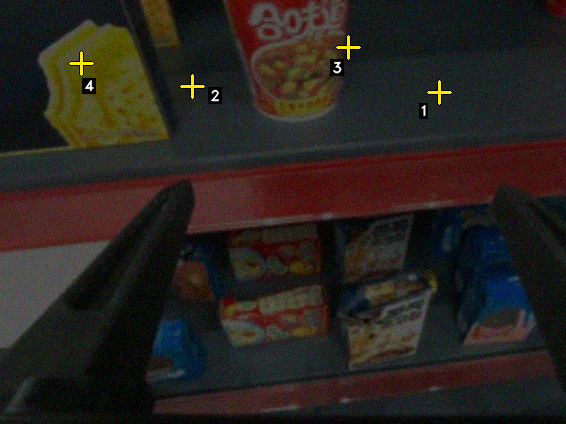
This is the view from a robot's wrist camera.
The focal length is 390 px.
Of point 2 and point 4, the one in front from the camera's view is point 4.
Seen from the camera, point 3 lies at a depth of 36.3 cm.
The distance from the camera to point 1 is 29.6 cm.
